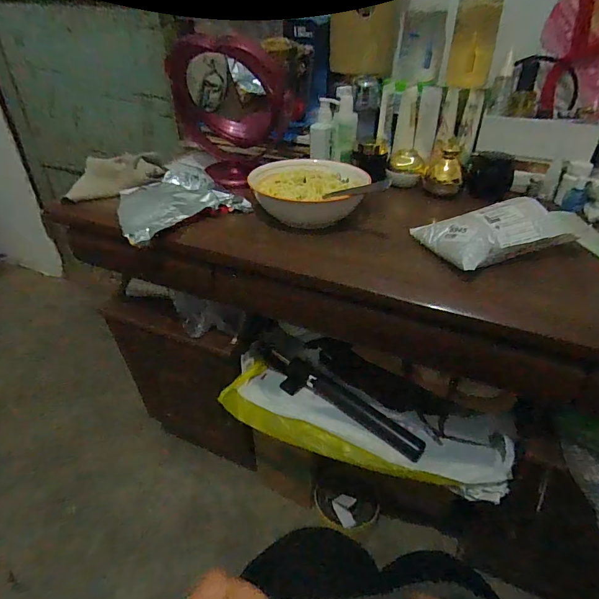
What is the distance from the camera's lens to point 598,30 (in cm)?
64.2

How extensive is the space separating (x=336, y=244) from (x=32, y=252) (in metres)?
1.927

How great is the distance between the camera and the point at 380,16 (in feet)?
2.282

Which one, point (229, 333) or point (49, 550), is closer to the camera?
point (229, 333)

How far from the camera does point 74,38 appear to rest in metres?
1.106

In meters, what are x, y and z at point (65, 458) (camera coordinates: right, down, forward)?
(-0.594, 0.405, 1.026)

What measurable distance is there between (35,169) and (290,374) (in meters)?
1.304

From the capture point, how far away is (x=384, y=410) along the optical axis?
2.223 feet

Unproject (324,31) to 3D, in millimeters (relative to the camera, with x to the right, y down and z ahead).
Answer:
(47, -503, 750)

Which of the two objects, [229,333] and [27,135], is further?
[27,135]

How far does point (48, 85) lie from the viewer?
4.047 feet

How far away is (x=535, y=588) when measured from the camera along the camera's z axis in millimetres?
767

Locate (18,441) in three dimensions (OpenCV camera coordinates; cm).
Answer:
(-74.7, 37.7, 107.6)

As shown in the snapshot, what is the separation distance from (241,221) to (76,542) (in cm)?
82.0

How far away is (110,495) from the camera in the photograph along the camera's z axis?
952mm

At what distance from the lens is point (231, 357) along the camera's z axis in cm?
72.7

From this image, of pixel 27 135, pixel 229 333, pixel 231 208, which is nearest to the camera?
pixel 231 208

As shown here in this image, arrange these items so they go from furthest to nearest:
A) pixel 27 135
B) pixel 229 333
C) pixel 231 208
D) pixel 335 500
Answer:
1. pixel 27 135
2. pixel 335 500
3. pixel 229 333
4. pixel 231 208

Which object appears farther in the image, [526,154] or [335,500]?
[335,500]

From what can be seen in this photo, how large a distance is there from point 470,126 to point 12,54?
1.341 metres

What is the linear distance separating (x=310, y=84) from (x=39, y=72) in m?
0.926

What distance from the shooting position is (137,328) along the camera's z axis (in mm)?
843

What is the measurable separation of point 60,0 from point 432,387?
131.1 centimetres
